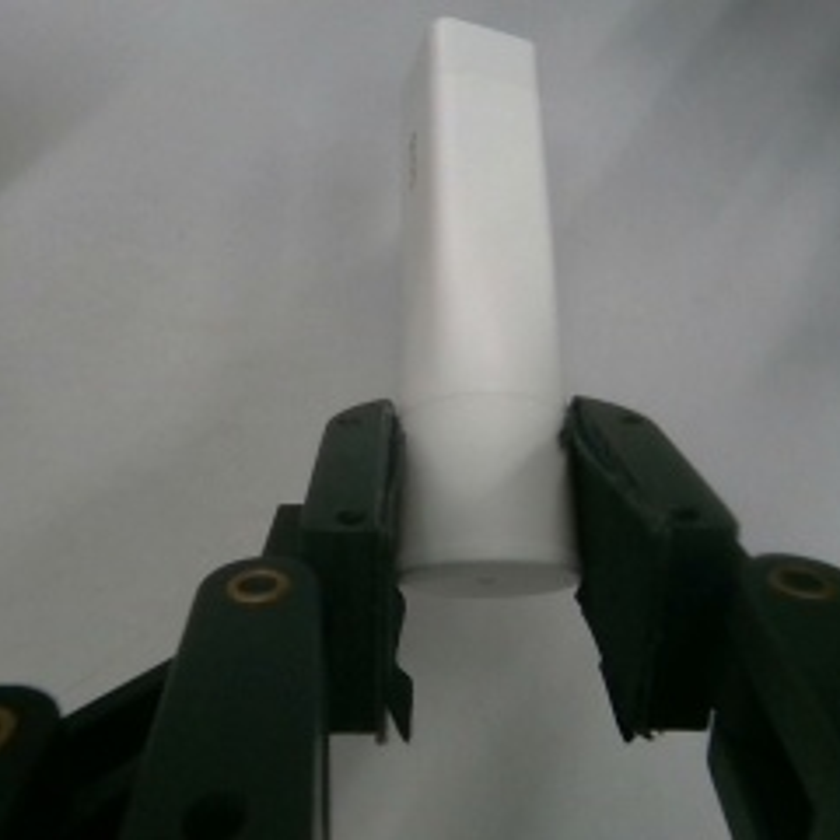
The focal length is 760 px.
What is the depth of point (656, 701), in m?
0.073
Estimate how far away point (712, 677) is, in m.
0.072
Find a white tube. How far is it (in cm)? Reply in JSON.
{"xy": [488, 505], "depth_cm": 7.8}
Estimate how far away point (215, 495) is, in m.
0.136
